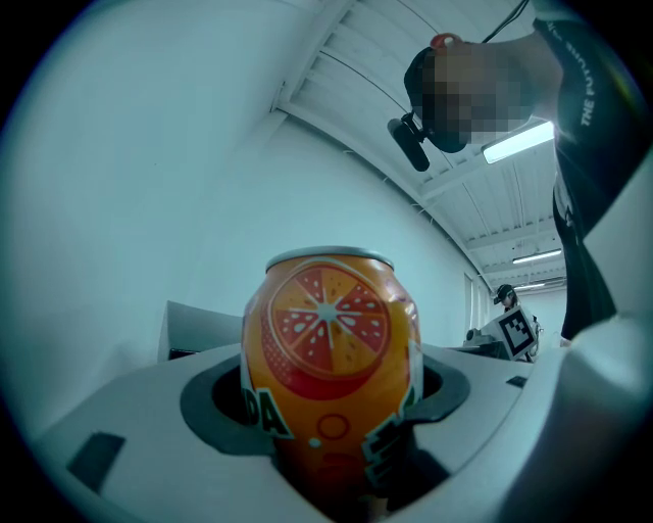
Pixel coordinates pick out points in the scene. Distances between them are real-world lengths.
**Next, the distance between the spot at (409, 276) and the spot at (262, 258).**
~1.53 m.

**Next, the distance between the spot at (201, 244) and the spot at (303, 229).**
~0.66 m.

**Next, the distance between the spot at (443, 221) and the spot at (379, 218).**
~1.44 m.

